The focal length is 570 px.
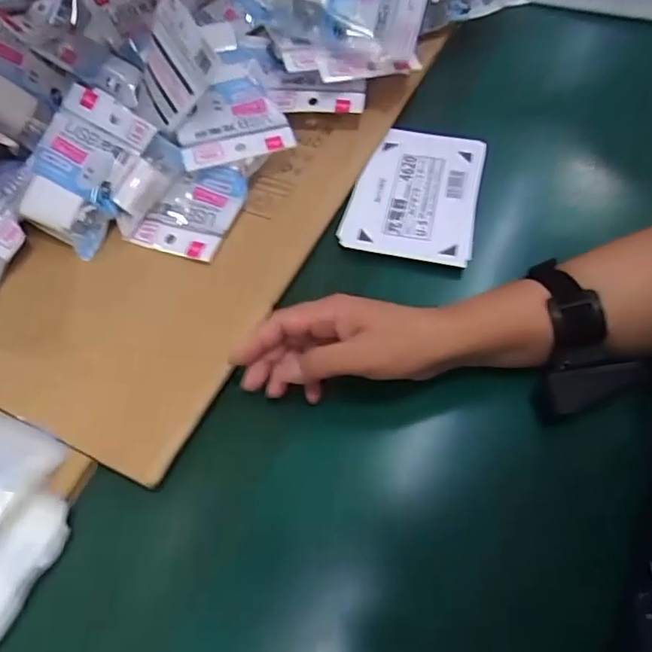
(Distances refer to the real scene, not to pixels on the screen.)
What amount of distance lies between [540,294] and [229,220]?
0.849 ft

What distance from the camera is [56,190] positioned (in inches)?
19.38

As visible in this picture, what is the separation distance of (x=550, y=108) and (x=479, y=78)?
3.67 inches

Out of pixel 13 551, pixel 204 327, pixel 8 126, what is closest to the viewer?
pixel 13 551

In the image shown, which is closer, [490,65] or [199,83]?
[199,83]

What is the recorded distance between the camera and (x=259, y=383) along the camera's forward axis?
412 mm

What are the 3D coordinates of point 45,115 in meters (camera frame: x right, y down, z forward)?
(-0.260, -0.195, 0.529)

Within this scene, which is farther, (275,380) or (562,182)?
(562,182)

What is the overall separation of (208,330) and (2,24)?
35.0 cm

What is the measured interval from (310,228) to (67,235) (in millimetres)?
210

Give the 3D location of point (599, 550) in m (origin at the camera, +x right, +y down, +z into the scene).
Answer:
(0.186, 0.153, 0.388)

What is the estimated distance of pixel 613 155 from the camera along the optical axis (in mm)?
664

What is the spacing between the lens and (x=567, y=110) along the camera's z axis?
25.14 inches

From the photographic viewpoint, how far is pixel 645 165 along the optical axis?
666 mm

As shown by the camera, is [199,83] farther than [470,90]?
No

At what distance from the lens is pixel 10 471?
14.47 inches

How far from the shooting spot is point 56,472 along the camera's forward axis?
1.247 ft

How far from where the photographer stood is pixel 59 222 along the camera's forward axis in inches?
19.31

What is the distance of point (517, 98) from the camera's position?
628mm

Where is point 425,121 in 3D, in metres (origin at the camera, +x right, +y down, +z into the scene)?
(0.107, -0.219, 0.610)

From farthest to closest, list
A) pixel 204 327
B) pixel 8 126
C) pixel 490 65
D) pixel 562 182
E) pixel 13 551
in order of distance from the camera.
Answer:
pixel 562 182 → pixel 490 65 → pixel 8 126 → pixel 204 327 → pixel 13 551

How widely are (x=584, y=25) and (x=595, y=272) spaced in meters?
0.374

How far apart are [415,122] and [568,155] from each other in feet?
0.648
